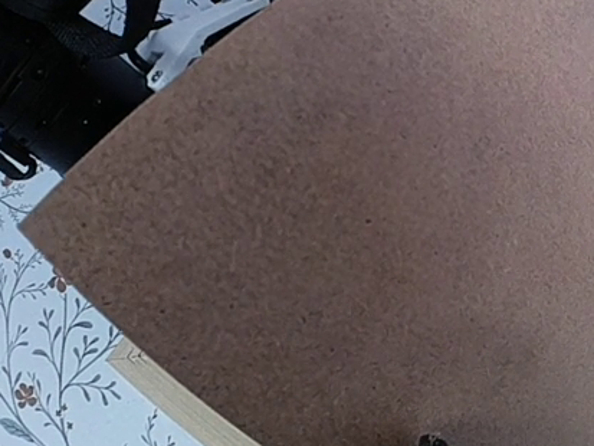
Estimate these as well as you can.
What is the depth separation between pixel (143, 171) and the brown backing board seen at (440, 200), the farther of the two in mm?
27
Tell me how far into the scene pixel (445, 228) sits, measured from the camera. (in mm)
102
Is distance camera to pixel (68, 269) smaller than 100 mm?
Yes
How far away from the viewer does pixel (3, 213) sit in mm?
309
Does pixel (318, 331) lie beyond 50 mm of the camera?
Yes
